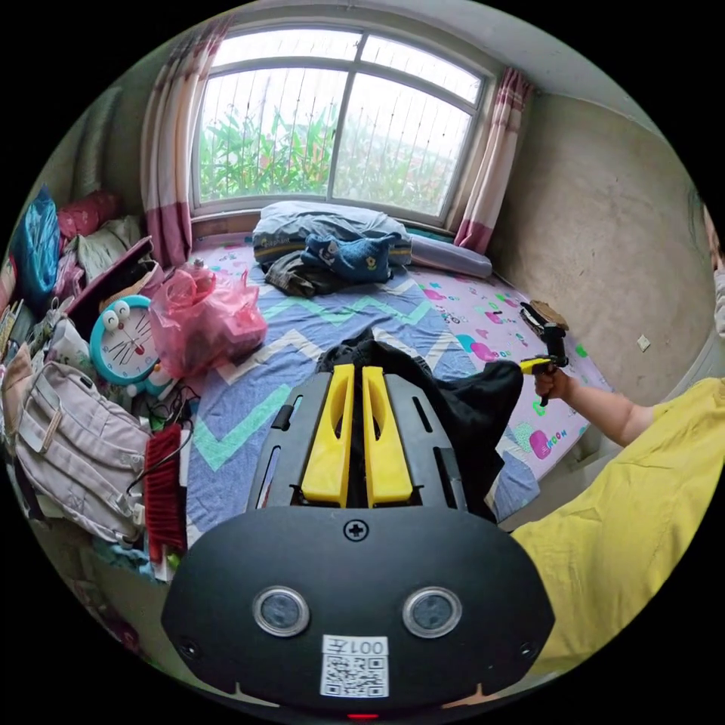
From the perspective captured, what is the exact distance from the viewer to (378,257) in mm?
1002

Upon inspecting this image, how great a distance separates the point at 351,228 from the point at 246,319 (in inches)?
34.62

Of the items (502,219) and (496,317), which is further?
(502,219)

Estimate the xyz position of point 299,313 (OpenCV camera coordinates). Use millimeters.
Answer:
(-281, -231, 840)

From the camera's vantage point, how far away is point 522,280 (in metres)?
1.723

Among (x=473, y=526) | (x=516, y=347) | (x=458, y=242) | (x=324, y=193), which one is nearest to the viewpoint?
(x=473, y=526)

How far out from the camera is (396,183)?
149.2cm

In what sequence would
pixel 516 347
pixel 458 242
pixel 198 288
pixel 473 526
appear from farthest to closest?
pixel 458 242 → pixel 516 347 → pixel 198 288 → pixel 473 526

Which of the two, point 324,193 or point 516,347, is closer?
point 516,347

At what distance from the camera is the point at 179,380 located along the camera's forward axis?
22.26 inches

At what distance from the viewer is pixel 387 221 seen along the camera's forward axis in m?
1.236

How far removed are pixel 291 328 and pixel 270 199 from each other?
4.719ft

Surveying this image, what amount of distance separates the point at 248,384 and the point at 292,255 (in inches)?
28.66

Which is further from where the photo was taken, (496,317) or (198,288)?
(496,317)

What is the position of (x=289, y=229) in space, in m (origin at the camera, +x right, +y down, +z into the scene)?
(-0.437, -0.783, 1.003)

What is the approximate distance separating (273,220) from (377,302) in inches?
32.73

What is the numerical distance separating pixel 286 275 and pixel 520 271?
2213 mm

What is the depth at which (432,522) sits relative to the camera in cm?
4.8

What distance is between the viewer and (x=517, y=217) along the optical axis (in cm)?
151.1

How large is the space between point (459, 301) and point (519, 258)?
1228mm

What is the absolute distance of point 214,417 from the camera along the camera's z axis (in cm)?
49.2

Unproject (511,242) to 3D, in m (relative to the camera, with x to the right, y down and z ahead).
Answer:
(1.546, -1.341, 1.707)

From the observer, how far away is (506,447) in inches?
23.54
